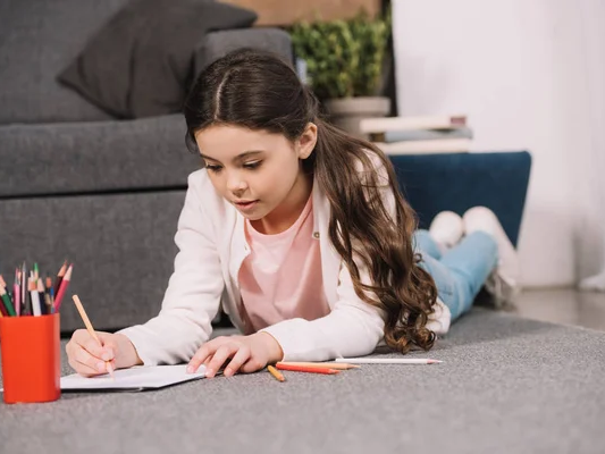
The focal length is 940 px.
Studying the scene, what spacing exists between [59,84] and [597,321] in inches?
61.5

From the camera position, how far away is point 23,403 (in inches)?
41.8

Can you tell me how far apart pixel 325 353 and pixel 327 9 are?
1993mm

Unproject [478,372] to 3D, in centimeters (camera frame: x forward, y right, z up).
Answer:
(115, 22, -18)

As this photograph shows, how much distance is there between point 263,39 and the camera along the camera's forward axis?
2.13m

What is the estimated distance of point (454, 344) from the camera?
1486mm

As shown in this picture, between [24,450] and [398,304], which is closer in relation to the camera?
[24,450]

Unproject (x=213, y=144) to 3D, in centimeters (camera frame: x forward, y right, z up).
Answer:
(123, -12, 11)

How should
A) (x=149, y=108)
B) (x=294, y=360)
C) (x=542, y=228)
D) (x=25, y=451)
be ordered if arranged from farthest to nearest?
(x=542, y=228) > (x=149, y=108) > (x=294, y=360) > (x=25, y=451)

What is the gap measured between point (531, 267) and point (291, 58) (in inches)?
45.5

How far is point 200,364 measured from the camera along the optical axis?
3.89 feet

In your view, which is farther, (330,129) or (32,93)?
(32,93)

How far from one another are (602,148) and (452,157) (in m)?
0.48

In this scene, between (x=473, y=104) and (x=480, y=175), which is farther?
(x=473, y=104)

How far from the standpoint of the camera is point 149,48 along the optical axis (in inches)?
95.4

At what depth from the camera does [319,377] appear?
3.85 feet

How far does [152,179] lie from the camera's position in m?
1.95

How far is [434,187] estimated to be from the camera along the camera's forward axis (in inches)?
95.9

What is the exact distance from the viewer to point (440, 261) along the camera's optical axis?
201 centimetres

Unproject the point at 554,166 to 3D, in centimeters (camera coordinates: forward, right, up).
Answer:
(289, 78, 19)

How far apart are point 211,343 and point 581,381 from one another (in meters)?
0.45

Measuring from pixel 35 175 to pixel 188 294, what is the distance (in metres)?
0.70

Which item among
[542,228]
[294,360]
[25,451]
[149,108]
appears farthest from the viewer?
[542,228]
